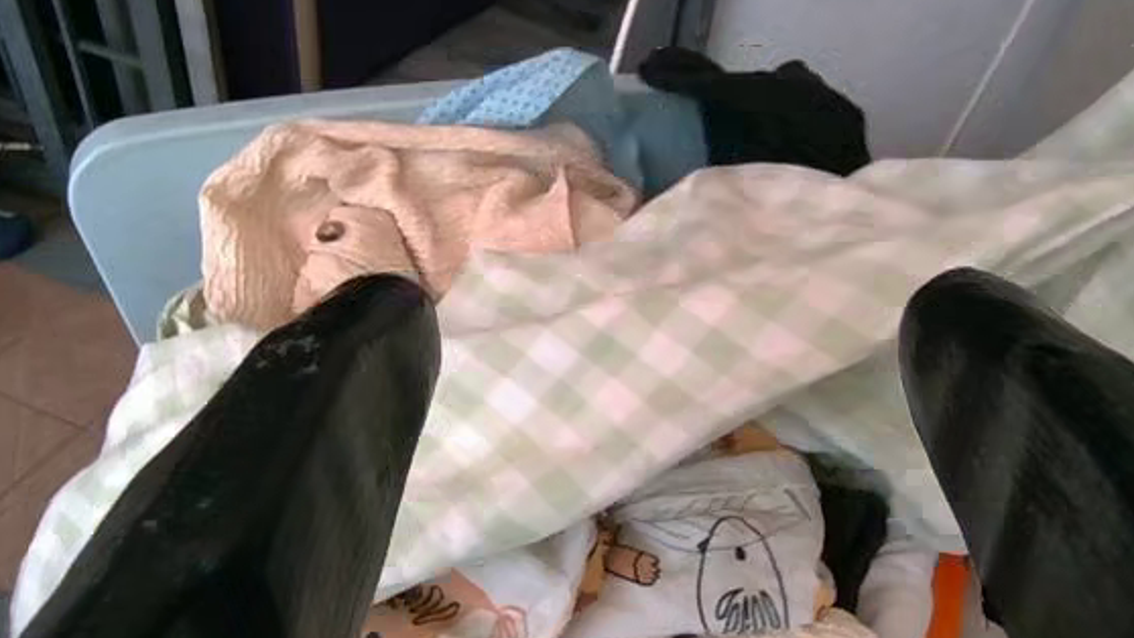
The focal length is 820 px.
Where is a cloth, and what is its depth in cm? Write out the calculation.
Position in the image: (322, 204)
Opposite edges: (203, 240), (598, 164)
Apparent size = √((598 - 203)² + (240 - 164)²) = 402 px
Real size ≈ 19.3 cm
Depth = focal length × real size / apparent size = 820 × 19.3 / 402 = 39.4 cm
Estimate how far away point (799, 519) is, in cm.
31.2
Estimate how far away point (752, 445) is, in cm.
34.0
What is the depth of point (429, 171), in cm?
41.7
